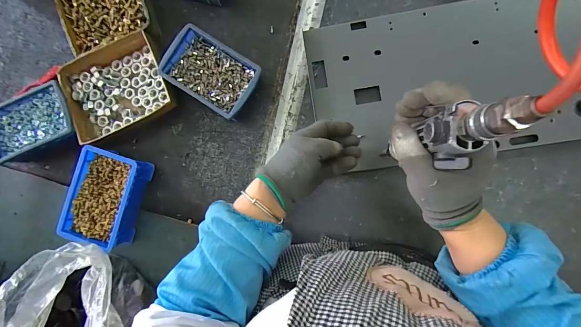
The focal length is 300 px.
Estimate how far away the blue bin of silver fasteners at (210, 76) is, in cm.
47.5
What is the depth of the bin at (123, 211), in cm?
46.8
